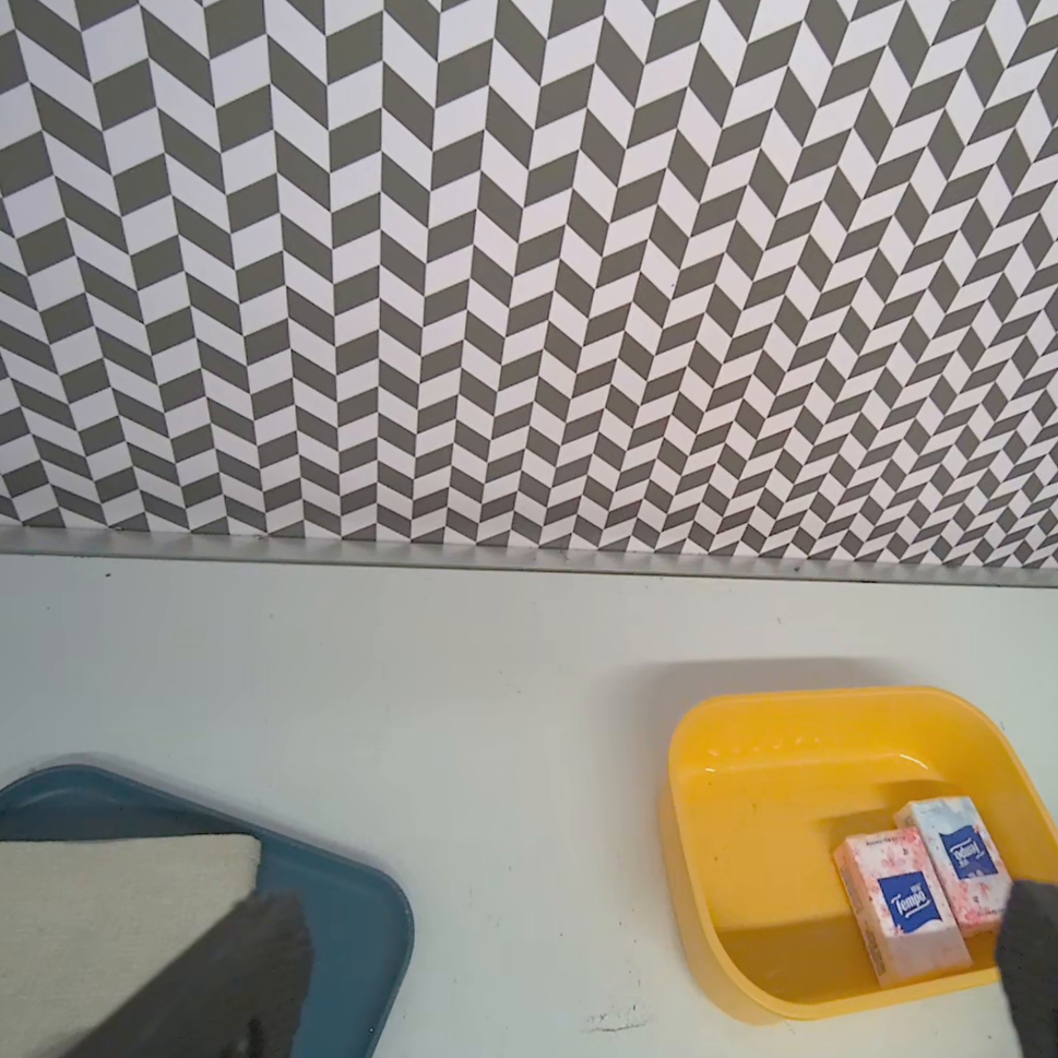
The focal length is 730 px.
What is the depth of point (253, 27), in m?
0.320
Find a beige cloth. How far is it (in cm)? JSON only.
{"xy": [42, 927], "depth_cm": 33.9}
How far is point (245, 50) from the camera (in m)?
0.325
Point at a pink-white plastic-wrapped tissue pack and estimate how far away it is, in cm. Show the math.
Location: (894, 891)
Edge pixels: (857, 920), (940, 890)
Apparent size = √((940 - 857)² + (920 - 890)²) = 88 px
Physical size ≈ 5.3 cm
Depth = focal length × physical size / apparent size = 730 × 5.3 / 88 = 44.0 cm
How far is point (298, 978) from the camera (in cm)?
9.4
